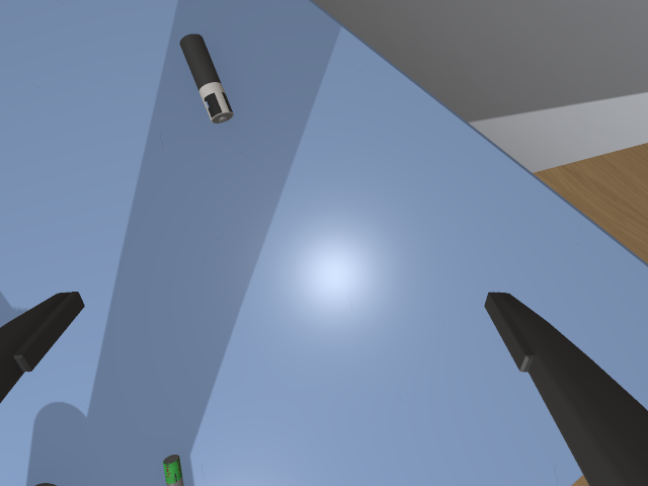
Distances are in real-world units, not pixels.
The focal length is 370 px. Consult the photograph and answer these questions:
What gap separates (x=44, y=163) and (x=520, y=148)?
784 mm

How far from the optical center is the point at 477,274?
217 millimetres

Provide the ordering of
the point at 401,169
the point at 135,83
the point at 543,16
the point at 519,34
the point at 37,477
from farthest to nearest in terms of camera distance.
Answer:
the point at 519,34 → the point at 543,16 → the point at 37,477 → the point at 135,83 → the point at 401,169

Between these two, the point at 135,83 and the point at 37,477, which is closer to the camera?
the point at 135,83

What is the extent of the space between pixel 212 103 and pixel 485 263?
7.29 inches

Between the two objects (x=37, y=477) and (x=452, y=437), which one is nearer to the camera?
(x=452, y=437)

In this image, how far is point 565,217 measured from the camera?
208 millimetres

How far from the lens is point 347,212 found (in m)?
0.226

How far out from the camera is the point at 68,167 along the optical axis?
251mm

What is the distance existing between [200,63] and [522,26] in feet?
1.367

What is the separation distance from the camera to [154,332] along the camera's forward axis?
9.90 inches

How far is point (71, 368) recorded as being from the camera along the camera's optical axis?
26.4cm

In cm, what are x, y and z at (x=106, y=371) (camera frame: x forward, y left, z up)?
(25.9, 15.2, -8.9)

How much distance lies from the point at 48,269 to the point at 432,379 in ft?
0.883

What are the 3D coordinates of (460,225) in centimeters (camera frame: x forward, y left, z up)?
(21.6, -7.9, 1.0)

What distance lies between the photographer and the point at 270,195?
9.13 inches

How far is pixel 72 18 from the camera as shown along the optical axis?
24.2cm
